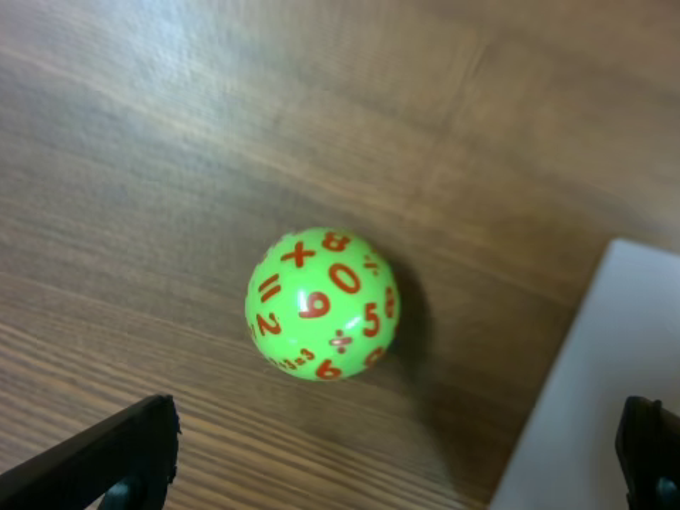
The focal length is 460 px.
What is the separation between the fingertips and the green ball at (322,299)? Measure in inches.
3.3
